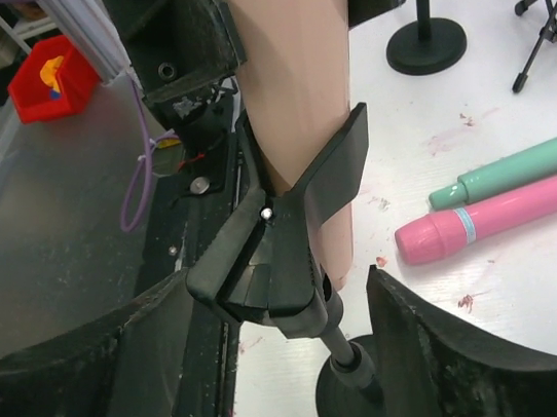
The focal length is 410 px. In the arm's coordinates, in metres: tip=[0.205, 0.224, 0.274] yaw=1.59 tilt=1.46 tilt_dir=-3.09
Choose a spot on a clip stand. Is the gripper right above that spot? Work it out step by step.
Clip stand: at (258, 274)
Spot straight below the gripper: (280, 279)
Gap right in the image ≈ 0.004 m
Gap up in the image ≈ -0.013 m
Image right, in the arm's axes = (cos(yaw), sin(yaw)) = (cos(1.59), sin(1.59)) = (-0.019, 1.000)
Image up, in the arm's axes = (-sin(yaw), cos(yaw)) = (-1.000, -0.019)
Move = gap right × image right + gap up × image up = 0.004 × (-0.019, 1.000) + (-0.013) × (-1.000, -0.019) = (0.013, 0.004) m
Target = tip + move = (0.205, 0.224) + (0.013, 0.004) = (0.218, 0.228) m
Length of the move = √(0.013² + 0.004²) = 0.014 m
Lined up (within 0.02 m)? 0.014 < 0.02, so yes
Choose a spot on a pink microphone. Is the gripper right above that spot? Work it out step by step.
Pink microphone: at (439, 234)
Spot straight below the gripper: (280, 279)
Gap right in the image ≈ 0.084 m
Gap up in the image ≈ 0.137 m
Image right, in the arm's axes = (cos(yaw), sin(yaw)) = (cos(1.59), sin(1.59)) = (-0.019, 1.000)
Image up, in the arm's axes = (-sin(yaw), cos(yaw)) = (-1.000, -0.019)
Move = gap right × image right + gap up × image up = 0.084 × (-0.019, 1.000) + 0.137 × (-1.000, -0.019) = (-0.139, 0.081) m
Target = tip + move = (0.205, 0.224) + (-0.139, 0.081) = (0.066, 0.305) m
Length of the move = √((-0.139)² + 0.081²) = 0.161 m
Lined up (within 0.02 m)? 0.161 ≥ 0.02, so no
